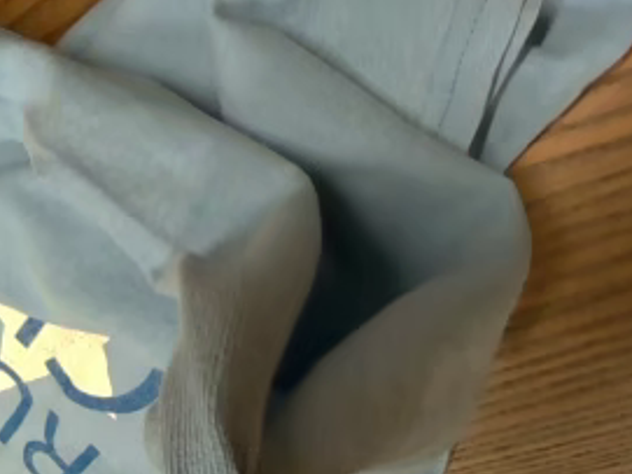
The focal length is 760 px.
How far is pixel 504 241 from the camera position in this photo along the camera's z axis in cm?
22.6

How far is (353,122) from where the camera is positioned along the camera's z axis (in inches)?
9.19

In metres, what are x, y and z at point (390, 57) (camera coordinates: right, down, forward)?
(0.022, -0.054, 0.233)

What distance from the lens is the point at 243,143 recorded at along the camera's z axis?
9.43 inches

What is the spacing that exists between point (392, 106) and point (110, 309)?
0.405ft

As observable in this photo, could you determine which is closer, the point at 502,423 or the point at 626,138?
the point at 626,138

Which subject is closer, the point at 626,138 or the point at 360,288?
the point at 626,138

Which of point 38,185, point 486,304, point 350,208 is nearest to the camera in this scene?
point 486,304

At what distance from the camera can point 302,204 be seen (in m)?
0.235

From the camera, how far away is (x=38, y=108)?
0.255 metres

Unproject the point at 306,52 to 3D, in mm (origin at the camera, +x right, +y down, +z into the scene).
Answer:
(-4, -57, 238)

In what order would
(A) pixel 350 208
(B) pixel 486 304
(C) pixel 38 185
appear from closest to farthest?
(B) pixel 486 304, (A) pixel 350 208, (C) pixel 38 185

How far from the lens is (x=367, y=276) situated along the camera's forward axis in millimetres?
244

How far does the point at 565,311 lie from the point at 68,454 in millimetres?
195

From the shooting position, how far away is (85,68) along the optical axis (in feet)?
0.832

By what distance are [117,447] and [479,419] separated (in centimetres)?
13.7

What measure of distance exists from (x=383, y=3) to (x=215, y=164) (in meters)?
0.070

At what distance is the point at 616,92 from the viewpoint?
21.9cm

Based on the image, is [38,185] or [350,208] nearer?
[350,208]

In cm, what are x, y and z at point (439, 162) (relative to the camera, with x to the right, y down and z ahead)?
(3.6, -2.2, 22.9)

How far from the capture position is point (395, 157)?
0.232m

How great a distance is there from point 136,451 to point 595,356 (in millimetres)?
167

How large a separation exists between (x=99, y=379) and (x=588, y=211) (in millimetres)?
182
